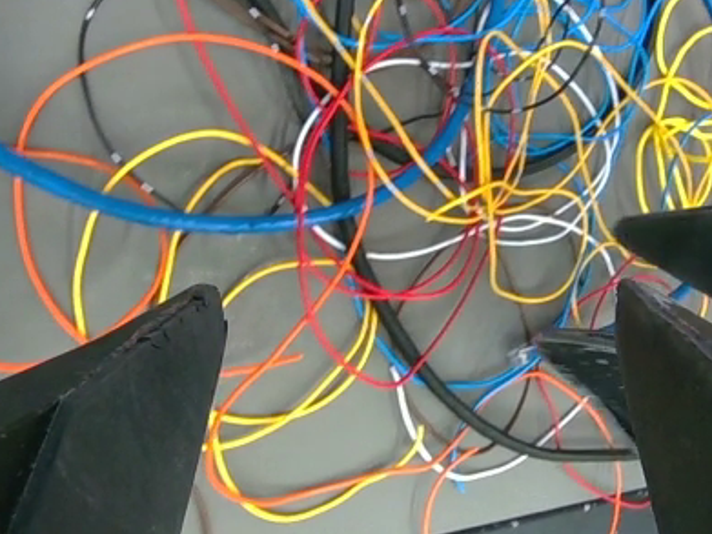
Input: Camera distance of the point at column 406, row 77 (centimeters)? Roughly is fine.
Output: 28 cm
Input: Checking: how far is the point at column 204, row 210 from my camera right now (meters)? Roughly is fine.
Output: 0.25 m
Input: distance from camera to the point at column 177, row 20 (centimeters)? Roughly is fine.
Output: 24 cm
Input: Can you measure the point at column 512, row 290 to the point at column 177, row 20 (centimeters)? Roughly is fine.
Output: 19 cm
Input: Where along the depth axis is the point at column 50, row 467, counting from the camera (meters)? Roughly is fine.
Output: 0.09 m
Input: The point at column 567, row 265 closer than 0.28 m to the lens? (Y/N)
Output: N
